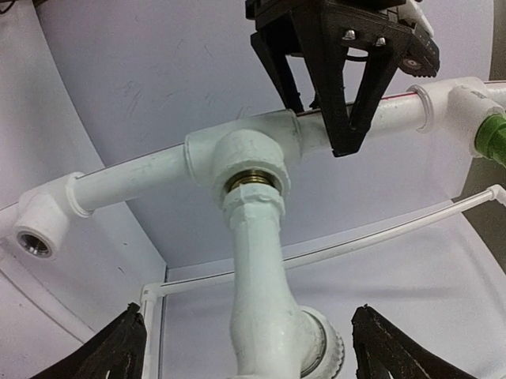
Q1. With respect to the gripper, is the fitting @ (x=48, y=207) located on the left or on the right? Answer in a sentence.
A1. Compared with the jaws, the fitting @ (x=48, y=207) is off to the left.

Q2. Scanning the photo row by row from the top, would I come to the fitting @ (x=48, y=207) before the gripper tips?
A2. Yes.

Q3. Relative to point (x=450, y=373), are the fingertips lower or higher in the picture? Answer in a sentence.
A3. In the picture, the fingertips appear higher than point (x=450, y=373).

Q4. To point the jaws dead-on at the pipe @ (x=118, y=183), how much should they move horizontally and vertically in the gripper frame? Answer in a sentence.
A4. The gripper should go 8.2 cm to the left and 2.1 cm up.

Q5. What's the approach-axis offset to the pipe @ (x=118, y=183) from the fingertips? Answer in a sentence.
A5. The pipe @ (x=118, y=183) lies ahead of the gripper tips, along the gripper axis, by 8.2 cm.

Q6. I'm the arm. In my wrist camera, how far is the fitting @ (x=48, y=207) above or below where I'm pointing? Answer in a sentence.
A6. The vertical component of the fitting @ (x=48, y=207)'s offset from the gripper axis, in the wrist image, is 0.9 cm up.

